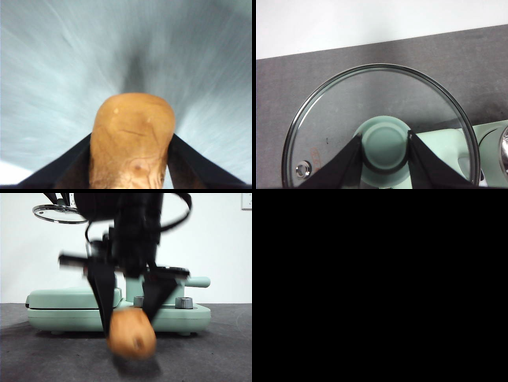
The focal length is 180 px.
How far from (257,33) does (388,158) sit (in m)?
0.514

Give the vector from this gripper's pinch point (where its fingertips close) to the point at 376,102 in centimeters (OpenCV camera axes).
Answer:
(-2.3, -0.9, 35.7)

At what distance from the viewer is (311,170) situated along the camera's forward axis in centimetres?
16.7

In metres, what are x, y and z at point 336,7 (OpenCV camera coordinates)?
(-0.115, -0.209, 0.430)

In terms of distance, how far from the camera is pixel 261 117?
0.473 metres

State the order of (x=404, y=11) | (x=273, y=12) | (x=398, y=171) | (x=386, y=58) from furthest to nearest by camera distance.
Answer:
(x=386, y=58) > (x=404, y=11) > (x=273, y=12) > (x=398, y=171)

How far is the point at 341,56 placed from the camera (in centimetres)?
55.0

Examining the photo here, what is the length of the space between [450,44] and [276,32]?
0.497 meters

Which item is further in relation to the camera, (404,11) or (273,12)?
(404,11)

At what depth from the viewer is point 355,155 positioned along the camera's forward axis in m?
0.095

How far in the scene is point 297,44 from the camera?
51.9 cm

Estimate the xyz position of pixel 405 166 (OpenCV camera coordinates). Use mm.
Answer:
(12, 43, 106)

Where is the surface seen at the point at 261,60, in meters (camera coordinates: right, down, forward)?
(-0.373, -0.103, 0.545)

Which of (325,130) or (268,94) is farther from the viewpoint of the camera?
(268,94)

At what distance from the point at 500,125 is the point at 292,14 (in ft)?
1.794

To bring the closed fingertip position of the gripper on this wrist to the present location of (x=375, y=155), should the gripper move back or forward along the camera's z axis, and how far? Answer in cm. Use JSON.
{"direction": "back", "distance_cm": 2.0}

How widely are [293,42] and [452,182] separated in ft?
1.811

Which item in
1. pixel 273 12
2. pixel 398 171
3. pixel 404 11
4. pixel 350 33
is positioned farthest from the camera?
pixel 350 33

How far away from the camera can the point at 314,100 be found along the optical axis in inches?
6.52

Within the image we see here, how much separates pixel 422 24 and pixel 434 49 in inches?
3.29

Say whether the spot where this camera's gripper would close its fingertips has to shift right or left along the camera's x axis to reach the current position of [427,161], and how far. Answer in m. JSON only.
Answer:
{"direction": "right", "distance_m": 0.019}

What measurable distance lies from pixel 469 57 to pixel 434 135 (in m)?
0.308

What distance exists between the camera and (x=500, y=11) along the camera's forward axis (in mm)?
548

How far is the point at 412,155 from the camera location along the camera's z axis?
3.94 inches

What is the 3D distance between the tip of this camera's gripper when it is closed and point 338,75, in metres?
0.085

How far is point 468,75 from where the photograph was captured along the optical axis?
0.519 meters

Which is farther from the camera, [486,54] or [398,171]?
[486,54]
